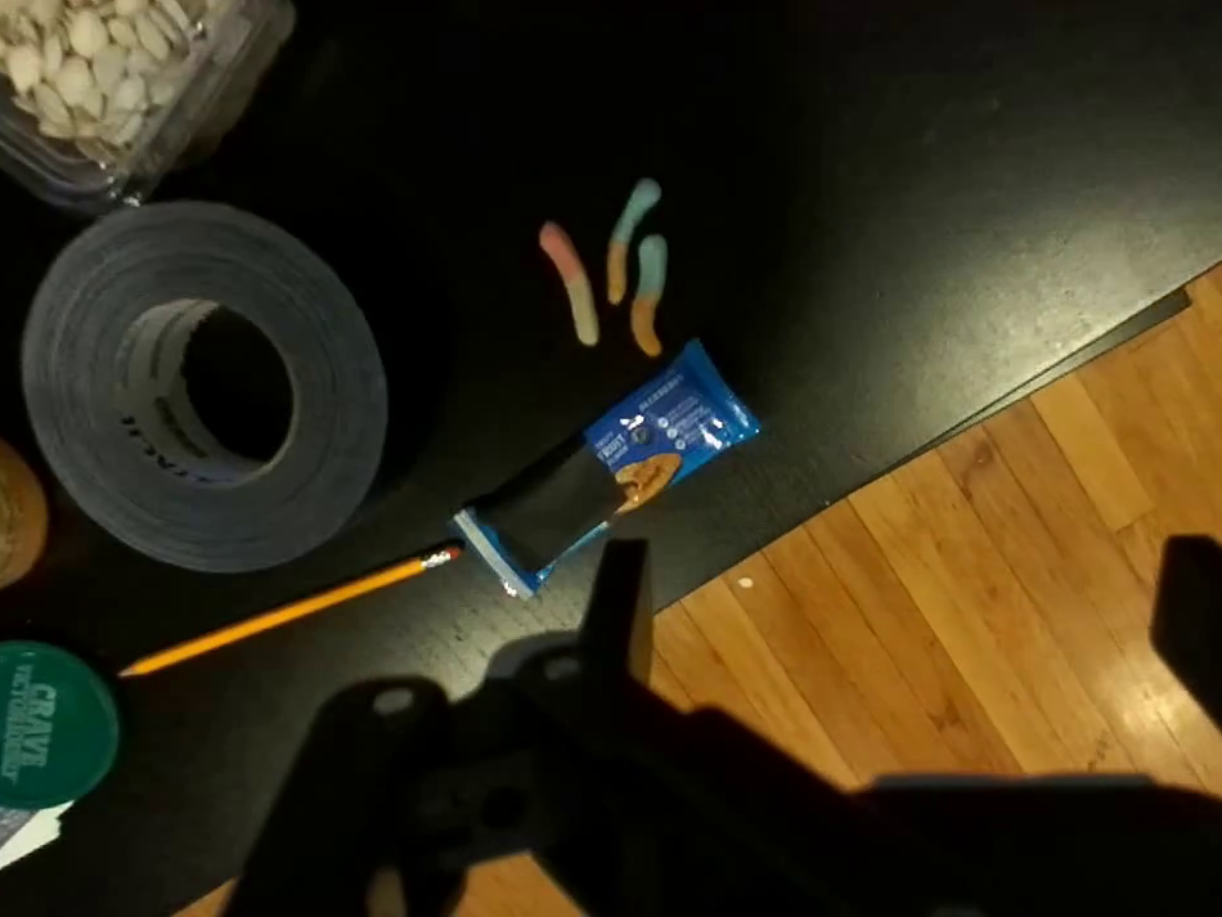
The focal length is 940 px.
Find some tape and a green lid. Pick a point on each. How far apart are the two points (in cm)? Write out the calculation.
Tape: pixel (333, 403), depth ≈ 39.0 cm
Green lid: pixel (25, 724), depth ≈ 46.3 cm
Difference in the image plane ≈ 23.8 cm
Depth difference = 46.3 - 39.0 = 7.3 cm
Total distance = √(difference in the image plane² + depth difference²) = √(23.8² + 7.3²) = 24.9 cm
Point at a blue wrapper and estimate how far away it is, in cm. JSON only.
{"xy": [674, 422], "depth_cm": 41.4}
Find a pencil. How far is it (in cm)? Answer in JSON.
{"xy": [290, 612], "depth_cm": 45.7}
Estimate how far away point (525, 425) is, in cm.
43.4
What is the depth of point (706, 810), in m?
0.08
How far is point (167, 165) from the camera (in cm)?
37.1
